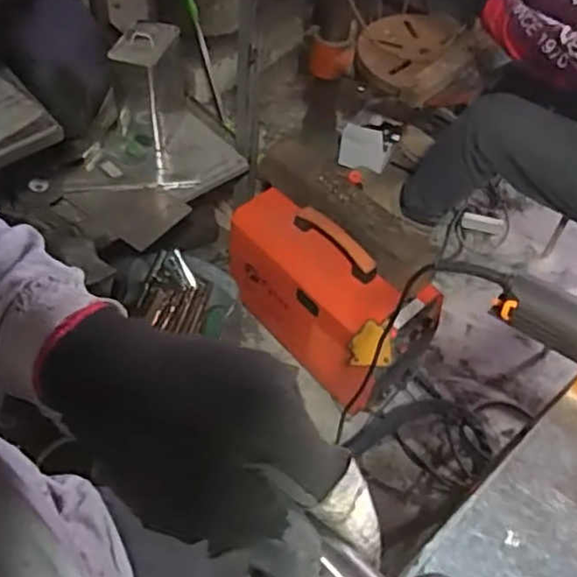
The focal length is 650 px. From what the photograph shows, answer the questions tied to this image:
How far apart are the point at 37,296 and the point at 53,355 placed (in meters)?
0.036

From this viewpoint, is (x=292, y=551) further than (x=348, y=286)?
No

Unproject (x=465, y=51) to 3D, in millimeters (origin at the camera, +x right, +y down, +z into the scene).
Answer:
(410, -557, 1465)

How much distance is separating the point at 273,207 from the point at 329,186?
0.150m

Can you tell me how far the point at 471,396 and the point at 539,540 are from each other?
1136mm

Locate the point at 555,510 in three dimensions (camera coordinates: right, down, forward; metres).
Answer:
(0.216, 0.176, 0.573)

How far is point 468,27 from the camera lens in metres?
1.579

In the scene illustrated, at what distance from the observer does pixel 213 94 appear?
206.8 cm

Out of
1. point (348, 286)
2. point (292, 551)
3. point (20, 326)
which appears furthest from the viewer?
point (348, 286)

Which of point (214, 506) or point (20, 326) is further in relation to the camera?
point (20, 326)

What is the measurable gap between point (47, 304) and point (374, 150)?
1.577 metres

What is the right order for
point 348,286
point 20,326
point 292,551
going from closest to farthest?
point 292,551 → point 20,326 → point 348,286

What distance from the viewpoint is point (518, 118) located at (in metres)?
1.339

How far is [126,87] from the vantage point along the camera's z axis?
1392mm

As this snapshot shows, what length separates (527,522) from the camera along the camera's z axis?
569mm

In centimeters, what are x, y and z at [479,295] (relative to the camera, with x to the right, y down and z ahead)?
(50.4, 0.7, 177.2)

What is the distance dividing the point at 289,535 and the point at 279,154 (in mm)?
1253

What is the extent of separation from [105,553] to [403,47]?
132.9 cm

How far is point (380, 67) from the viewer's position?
1.524 metres

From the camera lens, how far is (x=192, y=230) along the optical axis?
5.735ft

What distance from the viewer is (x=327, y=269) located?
138.0 centimetres

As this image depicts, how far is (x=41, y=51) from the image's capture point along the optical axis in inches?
52.58
